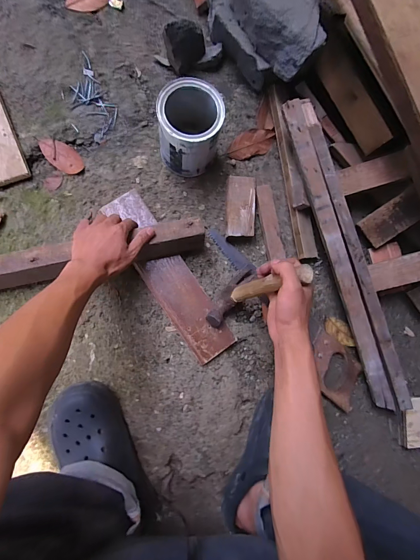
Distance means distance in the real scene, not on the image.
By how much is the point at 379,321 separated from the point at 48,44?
837mm

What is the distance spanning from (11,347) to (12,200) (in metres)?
0.424

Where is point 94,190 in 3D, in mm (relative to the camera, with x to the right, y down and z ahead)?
(-225, -173, 588)

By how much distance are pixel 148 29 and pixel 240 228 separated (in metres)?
0.461

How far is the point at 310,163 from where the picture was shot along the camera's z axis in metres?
0.546

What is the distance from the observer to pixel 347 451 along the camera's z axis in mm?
607

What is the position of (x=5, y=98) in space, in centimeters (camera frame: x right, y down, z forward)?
(-39.5, -35.0, 58.4)

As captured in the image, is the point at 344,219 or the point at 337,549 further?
the point at 344,219

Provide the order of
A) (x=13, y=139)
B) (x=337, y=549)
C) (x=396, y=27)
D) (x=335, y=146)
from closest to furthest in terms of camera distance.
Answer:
(x=337, y=549), (x=396, y=27), (x=13, y=139), (x=335, y=146)

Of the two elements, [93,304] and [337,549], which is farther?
[93,304]

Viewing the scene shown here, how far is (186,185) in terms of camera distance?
610 mm

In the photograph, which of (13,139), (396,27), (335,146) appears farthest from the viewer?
(335,146)

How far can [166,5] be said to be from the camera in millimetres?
629

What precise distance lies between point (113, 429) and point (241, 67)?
73.5cm

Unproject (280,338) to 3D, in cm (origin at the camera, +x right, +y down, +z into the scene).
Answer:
(9.5, 7.8, 40.5)

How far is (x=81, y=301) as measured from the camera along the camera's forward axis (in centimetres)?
38.0

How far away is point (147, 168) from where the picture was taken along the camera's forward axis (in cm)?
60.3

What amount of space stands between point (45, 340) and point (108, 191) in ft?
1.250

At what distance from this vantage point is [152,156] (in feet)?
1.993

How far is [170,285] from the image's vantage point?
1.880ft

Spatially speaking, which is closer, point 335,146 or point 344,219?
point 344,219

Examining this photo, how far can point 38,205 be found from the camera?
57.0 cm

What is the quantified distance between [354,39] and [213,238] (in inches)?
16.10
